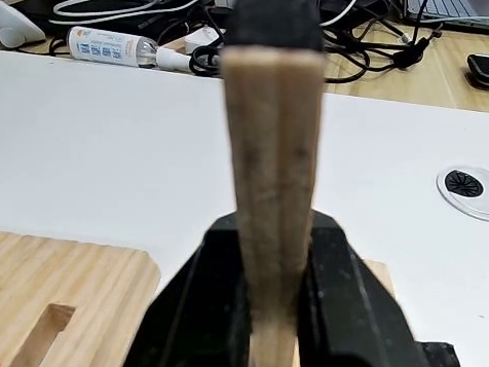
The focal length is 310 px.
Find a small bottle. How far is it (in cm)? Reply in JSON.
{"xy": [91, 44], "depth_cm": 35.3}
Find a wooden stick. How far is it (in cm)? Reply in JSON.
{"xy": [273, 85], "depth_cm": 4.0}
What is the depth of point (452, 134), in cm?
28.5
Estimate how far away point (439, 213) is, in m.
0.216
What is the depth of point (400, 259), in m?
0.188
